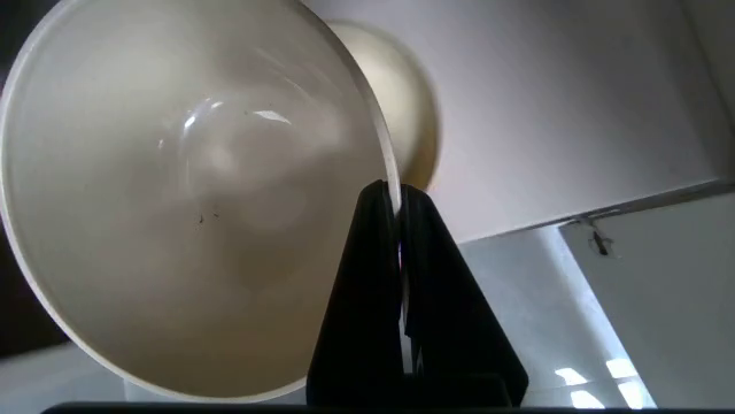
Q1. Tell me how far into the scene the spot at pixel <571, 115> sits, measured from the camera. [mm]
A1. 203 millimetres

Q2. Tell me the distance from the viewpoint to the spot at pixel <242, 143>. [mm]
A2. 184 millimetres

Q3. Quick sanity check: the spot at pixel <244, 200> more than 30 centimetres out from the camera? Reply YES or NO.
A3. NO

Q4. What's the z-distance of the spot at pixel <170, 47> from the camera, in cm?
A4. 15.9 centimetres

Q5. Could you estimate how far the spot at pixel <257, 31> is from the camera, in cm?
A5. 14.9 centimetres

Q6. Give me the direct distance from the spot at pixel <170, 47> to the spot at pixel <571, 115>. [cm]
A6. 20.0 centimetres

